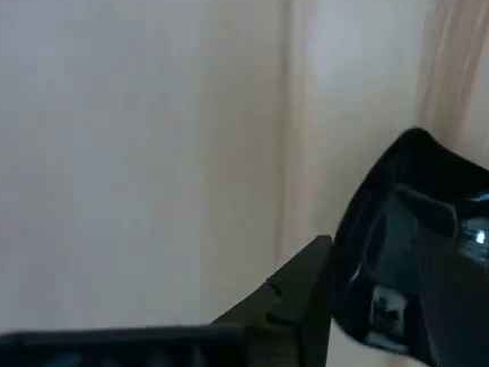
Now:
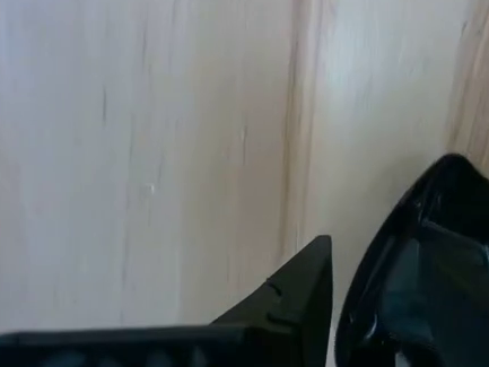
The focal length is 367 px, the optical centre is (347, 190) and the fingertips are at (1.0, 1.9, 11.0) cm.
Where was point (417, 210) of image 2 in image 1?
[390, 174]
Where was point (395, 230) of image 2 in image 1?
[373, 186]
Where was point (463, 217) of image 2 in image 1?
[428, 181]
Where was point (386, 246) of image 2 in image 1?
[365, 200]
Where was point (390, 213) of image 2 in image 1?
[367, 181]
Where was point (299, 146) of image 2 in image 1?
[292, 132]
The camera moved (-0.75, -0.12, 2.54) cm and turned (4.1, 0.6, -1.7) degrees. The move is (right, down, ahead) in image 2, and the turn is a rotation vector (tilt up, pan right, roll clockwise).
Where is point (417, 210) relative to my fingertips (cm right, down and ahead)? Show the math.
Match in image 1: (390, 174)
Lens distortion: small
Corrected for the turn = (390, 174) rotated by (-4.1, -0.6, 1.7) degrees = (386, 201)
Shift in x = 386 − 417 = -31 px
Pixels from centre = 386 − 347 = 39 px
Depth = (focal length × move right − pixels from centre × move ahead) ÷ shift = (367 × (-0.75) − 39 × 2.54) ÷ (-31) = (-275.25 − 99.06) ÷ (-31) = -374.31 ÷ (-31) = 12.1 cm
Right of the camera = (x − centre x) × depth ÷ focal length = (417 − 347) × 12.1 ÷ 367 = 2.3 cm
Down from the camera = (y − centre y) × depth ÷ focal length = (210 − 190) × 12.1 ÷ 367 = 0.7 cm
Offset = (right, down, depth) − fingertips = (2.3, 0.7, 12.1) − (1.0, 1.9, 11.0) = (1.3, -1.2, 1.1) cm
Is that point where the fingertips would close? no
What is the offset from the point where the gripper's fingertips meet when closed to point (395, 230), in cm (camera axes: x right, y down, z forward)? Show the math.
Match in image 1: (373, 186)
Lens distortion: small
Corrected for the turn = (373, 186) rotated by (-4.1, -0.6, 1.7) degrees = (369, 213)
Shift in x = 369 − 395 = -26 px
Pixels from centre = 369 − 347 = 22 px
Depth = (focal length × move right − pixels from centre × move ahead) ÷ shift = (367 × (-0.75) − 22 × 2.54) ÷ (-26) = (-275.25 − 55.88) ÷ (-26) = -331.13 ÷ (-26) = 12.7 cm
Right of the camera = (x − centre x) × depth ÷ focal length = (395 − 347) × 12.7 ÷ 367 = 1.7 cm
Down from the camera = (y − centre y) × depth ÷ focal length = (230 − 190) × 12.7 ÷ 367 = 1.4 cm
Offset = (right, down, depth) − fingertips = (1.7, 1.4, 12.7) − (1.0, 1.9, 11.0) = (0.7, -0.5, 1.7) cm
Is that point where the fingertips would close? no
